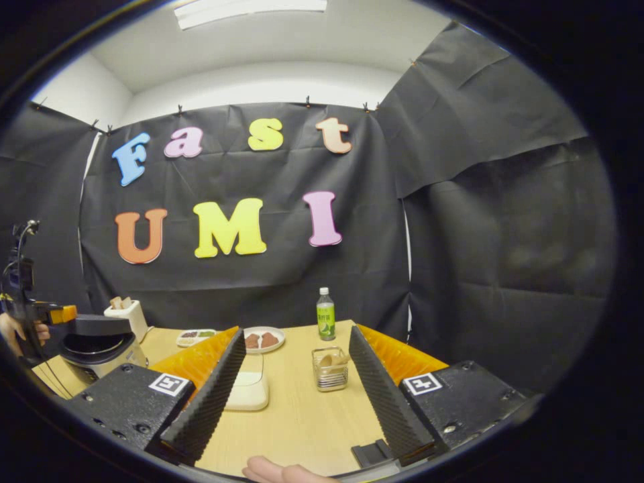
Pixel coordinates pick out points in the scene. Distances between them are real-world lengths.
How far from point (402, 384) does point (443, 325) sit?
95.7 centimetres

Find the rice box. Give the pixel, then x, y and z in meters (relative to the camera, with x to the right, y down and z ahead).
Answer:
(249, 389), at (-0.127, 0.321, 0.304)

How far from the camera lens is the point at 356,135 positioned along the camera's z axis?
114.9 cm

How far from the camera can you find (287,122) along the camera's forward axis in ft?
3.523

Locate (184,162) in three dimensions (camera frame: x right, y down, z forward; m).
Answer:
(-0.700, -0.481, 0.901)

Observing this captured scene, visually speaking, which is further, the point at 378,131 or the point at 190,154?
the point at 378,131

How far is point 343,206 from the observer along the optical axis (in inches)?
42.94

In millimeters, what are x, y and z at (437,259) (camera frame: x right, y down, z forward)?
(515, 85, 868)

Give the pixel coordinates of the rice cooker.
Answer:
(96, 345)

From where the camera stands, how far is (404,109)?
0.868 metres

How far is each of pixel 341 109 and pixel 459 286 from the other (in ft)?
4.261

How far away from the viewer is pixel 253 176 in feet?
3.340

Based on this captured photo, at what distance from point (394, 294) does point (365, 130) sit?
1090mm

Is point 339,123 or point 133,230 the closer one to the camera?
point 133,230

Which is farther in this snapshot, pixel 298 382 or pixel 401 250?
pixel 401 250

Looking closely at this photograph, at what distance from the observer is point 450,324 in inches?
29.31

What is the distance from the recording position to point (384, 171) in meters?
1.139

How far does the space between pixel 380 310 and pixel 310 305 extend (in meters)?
0.379

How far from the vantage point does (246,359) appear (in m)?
0.551

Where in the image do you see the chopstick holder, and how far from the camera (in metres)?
(330, 369), 0.399 metres
